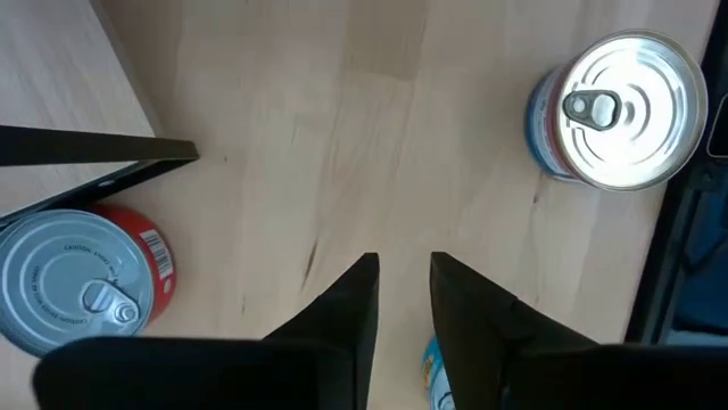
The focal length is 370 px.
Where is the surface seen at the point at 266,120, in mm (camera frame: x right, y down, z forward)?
(-60, -53, 219)

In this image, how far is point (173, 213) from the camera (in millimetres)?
220

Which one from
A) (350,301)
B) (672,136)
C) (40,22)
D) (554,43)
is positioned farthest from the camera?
(554,43)

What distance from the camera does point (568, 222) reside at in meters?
0.242

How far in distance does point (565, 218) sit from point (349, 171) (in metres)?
0.146

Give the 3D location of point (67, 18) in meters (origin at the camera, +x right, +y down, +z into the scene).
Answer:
(-0.136, -0.086, 0.166)

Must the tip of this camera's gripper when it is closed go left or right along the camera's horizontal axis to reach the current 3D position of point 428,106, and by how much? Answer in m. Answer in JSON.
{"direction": "right", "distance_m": 0.028}

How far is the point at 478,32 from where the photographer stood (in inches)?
8.83

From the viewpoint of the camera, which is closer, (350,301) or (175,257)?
(350,301)

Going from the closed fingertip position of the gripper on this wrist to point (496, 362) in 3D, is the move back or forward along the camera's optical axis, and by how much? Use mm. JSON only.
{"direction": "back", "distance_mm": 45}

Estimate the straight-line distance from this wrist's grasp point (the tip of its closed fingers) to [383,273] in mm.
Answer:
128

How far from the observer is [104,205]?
213 millimetres

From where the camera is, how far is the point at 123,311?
0.194 metres

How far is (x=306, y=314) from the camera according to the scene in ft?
0.226

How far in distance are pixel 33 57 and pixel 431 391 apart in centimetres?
27.7

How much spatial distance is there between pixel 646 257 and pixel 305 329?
275mm

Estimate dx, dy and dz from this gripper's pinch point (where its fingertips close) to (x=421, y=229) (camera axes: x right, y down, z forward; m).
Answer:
(0.024, -0.006, 0.125)

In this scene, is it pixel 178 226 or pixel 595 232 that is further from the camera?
pixel 595 232

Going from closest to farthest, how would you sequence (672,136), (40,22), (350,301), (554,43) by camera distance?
1. (350,301)
2. (40,22)
3. (672,136)
4. (554,43)

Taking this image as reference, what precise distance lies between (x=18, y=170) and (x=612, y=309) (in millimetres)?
351

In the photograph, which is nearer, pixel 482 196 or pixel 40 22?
pixel 40 22

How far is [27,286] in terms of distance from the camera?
18.9cm

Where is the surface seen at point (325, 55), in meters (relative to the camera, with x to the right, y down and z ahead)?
(-0.024, -0.091, 0.218)

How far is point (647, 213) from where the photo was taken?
9.71 inches

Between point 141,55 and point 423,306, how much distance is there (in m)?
0.226

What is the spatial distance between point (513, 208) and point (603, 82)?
0.086 m

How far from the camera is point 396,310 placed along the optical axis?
0.238m
